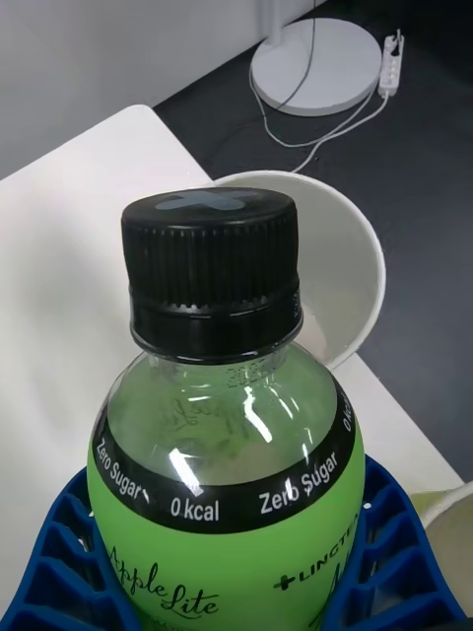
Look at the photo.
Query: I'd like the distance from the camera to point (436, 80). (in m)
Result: 1.628 m
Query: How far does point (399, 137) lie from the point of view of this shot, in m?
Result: 1.545 m
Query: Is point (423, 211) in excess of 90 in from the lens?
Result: no
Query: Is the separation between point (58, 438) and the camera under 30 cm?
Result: no
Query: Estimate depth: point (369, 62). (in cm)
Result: 164.5 cm
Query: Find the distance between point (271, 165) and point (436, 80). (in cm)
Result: 80.9 cm
